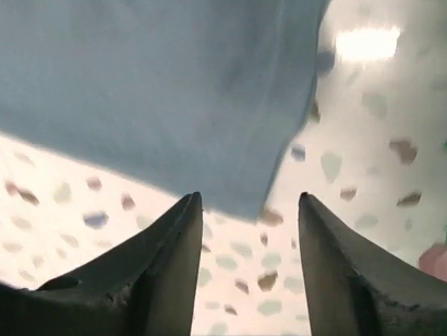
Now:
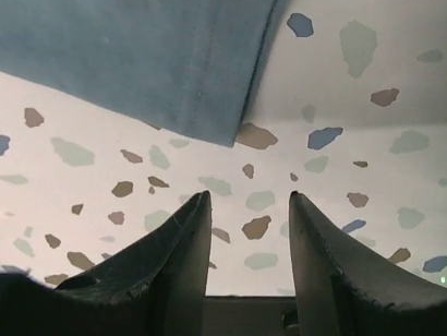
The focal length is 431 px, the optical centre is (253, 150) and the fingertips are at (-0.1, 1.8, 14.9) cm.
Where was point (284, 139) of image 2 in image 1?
[287, 220]
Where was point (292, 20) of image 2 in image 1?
[293, 152]
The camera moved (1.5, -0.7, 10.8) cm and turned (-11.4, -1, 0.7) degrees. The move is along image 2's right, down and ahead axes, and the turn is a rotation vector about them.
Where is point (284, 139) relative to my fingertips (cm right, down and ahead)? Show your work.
Same point in image 1: (287, 220)
Lens distortion: small, but there's too little parallax to triangulate reliably
Estimated depth ≈ 17.7 cm
Right of the camera = (x - centre x) · depth / focal length = (284 - 253) · 17.7 / 431 = 1.3 cm
Down from the camera = (y - centre y) · depth / focal length = (139 - 150) · 17.7 / 431 = -0.5 cm
From the fingertips = (right, down, depth) - fingertips = (1.3, -0.5, 17.7) - (-0.1, 1.8, 14.9) = (1.4, -2.3, 2.8) cm
Would closing now pinch that exact spot? no
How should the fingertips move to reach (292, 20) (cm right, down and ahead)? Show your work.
Same point in image 1: (293, 152)
Lens distortion: small
With the camera's turn undone = (293, 152) rotated by (11.4, 1, -0.7) degrees = (301, 65)
Disparity in y = 65 - 20 = 45 px
Pixels from centre = 65 - 150 = -85 px
Depth = (focal length · move down - pixels from centre · move ahead) / disparity = (431 · (-0.7) - (-85) · 10.8) / 45 = (-301.7 - (-918)) / 45 = 616.3 / 45 = 13.7 cm
Right of the camera = (x - centre x) · depth / focal length = (292 - 253) · 13.7 / 431 = 1.2 cm
Down from the camera = (y - centre y) · depth / focal length = (20 - 150) · 13.7 / 431 = -4.1 cm
From the fingertips = (right, down, depth) - fingertips = (1.2, -4.1, 13.7) - (-0.1, 1.8, 14.9) = (1.3, -5.9, -1.2) cm
Would closing now pinch that exact spot? no
